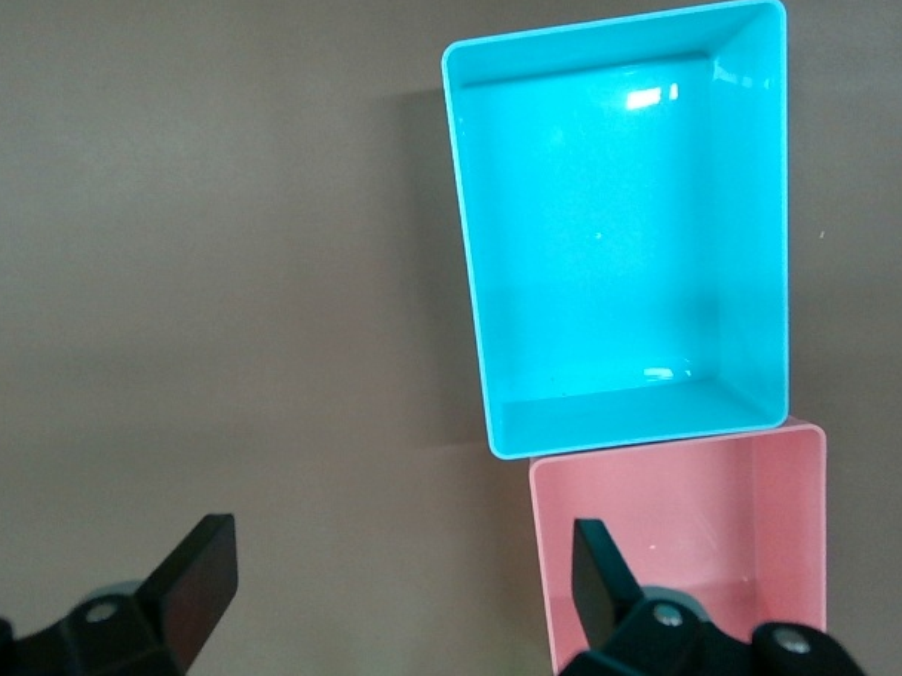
Is the gripper going to be short of the blue bin at (619, 143) even after moving 7 inches in the direction it points?
Yes

Lateral shift needed to align the end effector with the blue bin at (619, 143)?
Right by 6.6 inches

I want to point straight at the blue bin at (619, 143). In my camera view, up or down?
Up

